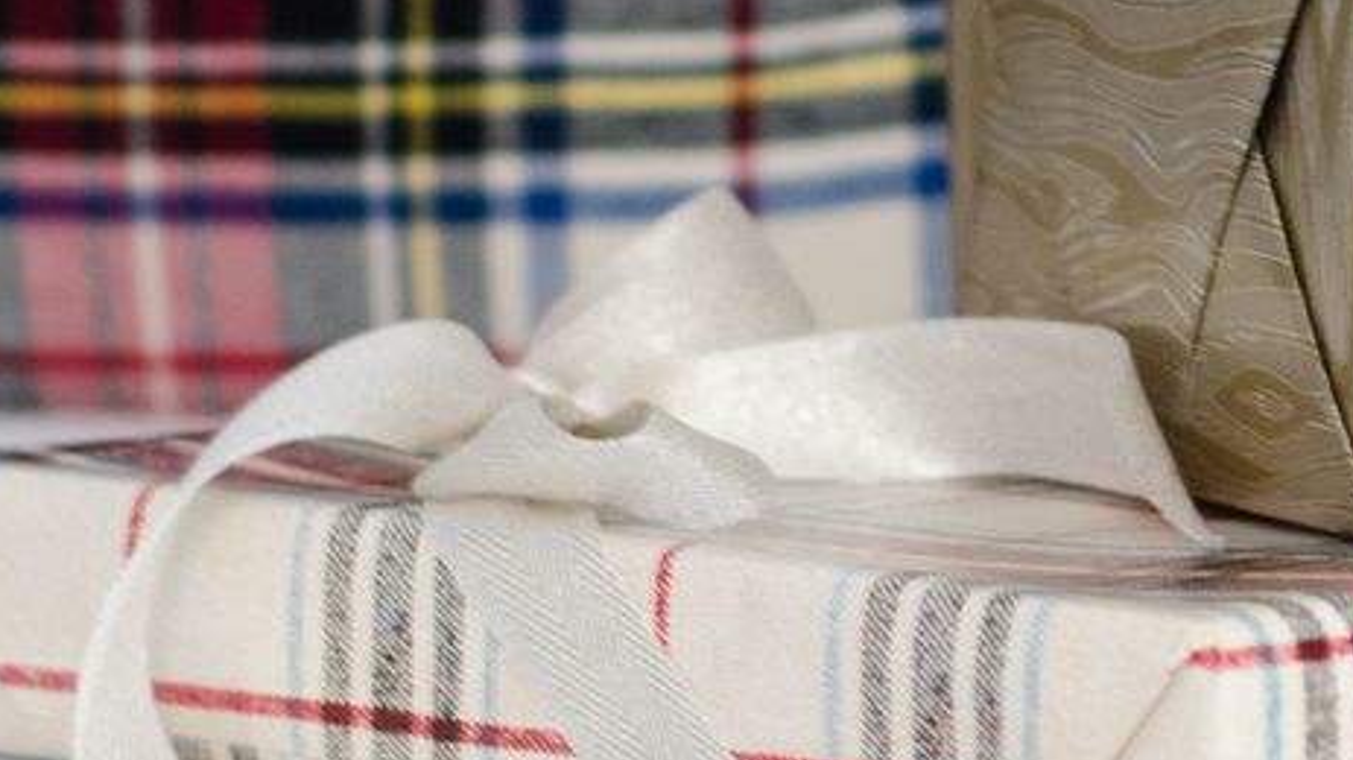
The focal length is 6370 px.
Prompt: What's the distance to pixel column 1073, row 159 from the camera position, in cm? Round it.
Response: 97

Prompt: Report the depth value at the white ribbon bow near column 632, row 448. Report lengths in cm. Round it.
Response: 90

Prompt: How far would I have to move to get from the white ribbon bow near column 632, row 448 to the plaid wrapping paper near column 1184, row 659 in a straight line, in cm? Round it.
Response: 11

